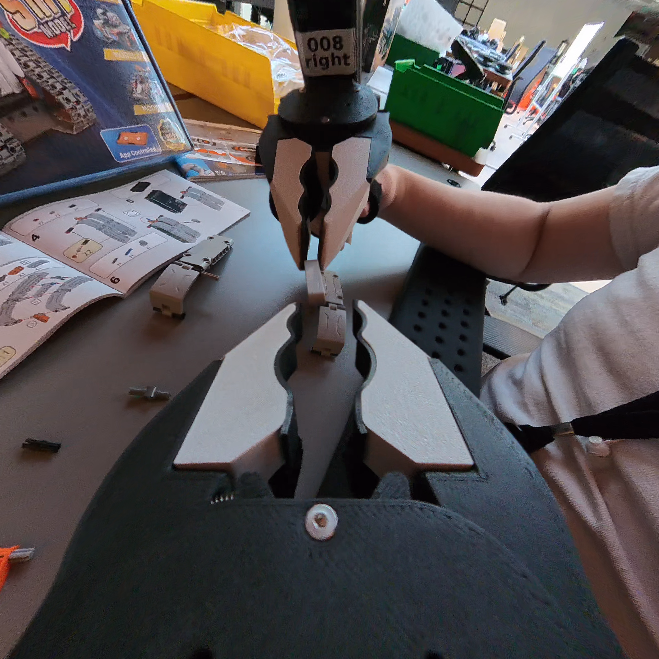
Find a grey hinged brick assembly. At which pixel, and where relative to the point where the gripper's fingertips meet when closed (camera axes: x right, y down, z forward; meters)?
(327,320), offset (-0.001, 0.007, 0.085)

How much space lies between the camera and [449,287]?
0.329 meters

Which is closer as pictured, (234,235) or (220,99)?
(234,235)

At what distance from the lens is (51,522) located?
14.1 centimetres

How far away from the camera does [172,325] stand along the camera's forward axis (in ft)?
0.743

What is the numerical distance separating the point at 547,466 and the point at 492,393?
0.286ft

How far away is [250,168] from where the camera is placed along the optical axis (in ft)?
1.349

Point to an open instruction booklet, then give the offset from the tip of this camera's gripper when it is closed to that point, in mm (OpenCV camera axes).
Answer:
[89, 242], offset (-211, -62, 90)

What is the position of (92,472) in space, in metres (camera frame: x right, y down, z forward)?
(-0.135, 0.082, 0.158)

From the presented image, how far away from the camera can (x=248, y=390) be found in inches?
3.27

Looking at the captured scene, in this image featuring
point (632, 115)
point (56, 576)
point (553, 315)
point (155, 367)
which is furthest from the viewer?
point (553, 315)

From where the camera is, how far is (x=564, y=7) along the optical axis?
14.786 feet

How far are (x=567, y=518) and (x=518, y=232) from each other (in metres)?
0.273

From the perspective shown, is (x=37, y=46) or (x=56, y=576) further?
(x=37, y=46)

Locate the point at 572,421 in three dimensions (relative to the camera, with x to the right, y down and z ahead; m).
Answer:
(0.172, 0.065, 0.196)

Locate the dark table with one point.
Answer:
(107, 357)

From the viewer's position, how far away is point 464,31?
3380 mm

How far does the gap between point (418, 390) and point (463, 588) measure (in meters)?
0.046

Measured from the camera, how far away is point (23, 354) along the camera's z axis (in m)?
0.174

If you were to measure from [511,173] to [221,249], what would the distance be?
3.250 ft
